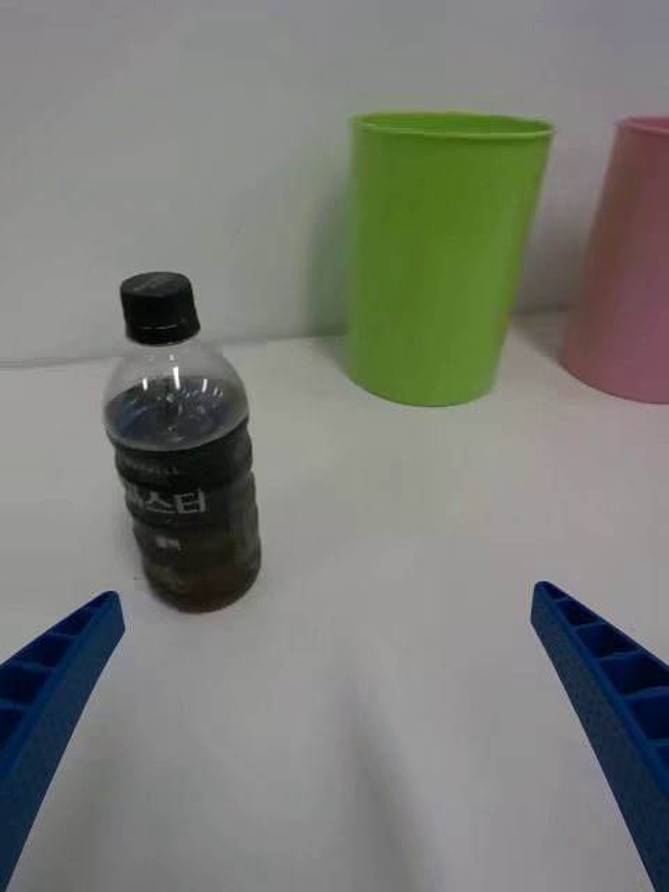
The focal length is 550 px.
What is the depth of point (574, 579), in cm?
33.4
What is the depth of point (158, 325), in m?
0.226
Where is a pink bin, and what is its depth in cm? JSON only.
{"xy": [619, 326], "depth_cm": 50.2}
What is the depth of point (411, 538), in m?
0.365
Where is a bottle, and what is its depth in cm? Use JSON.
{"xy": [177, 425], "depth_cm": 24.2}
